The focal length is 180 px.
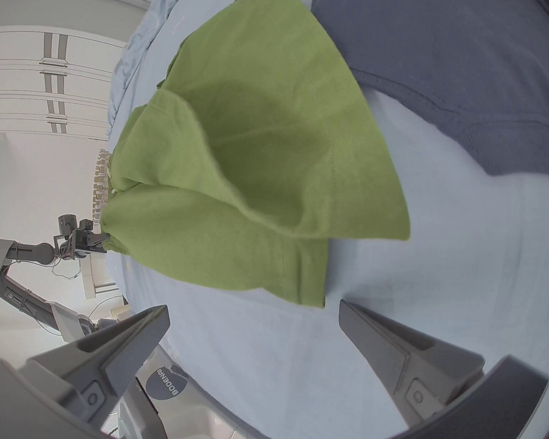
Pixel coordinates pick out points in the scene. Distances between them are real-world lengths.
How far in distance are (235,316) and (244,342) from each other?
0.078 ft

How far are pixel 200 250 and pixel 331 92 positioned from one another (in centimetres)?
13.5

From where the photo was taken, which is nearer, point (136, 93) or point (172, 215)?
point (172, 215)

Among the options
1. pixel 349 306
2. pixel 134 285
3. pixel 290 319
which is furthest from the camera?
pixel 134 285

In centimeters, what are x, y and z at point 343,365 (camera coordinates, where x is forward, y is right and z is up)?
(8.7, 4.3, -8.3)

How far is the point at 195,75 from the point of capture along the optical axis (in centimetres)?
12.4

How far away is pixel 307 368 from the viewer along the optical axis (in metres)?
0.10

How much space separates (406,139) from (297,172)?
2.25 inches

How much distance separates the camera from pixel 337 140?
3.41 inches

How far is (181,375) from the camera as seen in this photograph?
0.737 feet

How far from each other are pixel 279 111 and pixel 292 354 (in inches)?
6.11

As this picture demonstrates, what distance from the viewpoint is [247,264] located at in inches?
4.48

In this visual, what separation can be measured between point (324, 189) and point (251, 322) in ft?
0.36

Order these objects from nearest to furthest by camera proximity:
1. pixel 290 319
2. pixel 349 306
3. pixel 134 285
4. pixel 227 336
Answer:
pixel 349 306 → pixel 290 319 → pixel 227 336 → pixel 134 285

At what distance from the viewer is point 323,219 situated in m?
0.09

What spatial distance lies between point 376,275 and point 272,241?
58 mm

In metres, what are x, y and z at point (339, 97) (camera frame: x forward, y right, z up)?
(0.081, 0.034, 0.061)

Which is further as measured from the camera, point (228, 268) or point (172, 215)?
point (172, 215)

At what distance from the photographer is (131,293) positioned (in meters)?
0.38

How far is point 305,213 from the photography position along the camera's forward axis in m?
0.09

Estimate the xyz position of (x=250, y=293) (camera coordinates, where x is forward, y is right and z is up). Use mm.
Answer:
(129, -17, -55)

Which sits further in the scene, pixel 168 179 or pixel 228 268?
pixel 168 179

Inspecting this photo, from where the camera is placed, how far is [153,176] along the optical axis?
0.17 meters
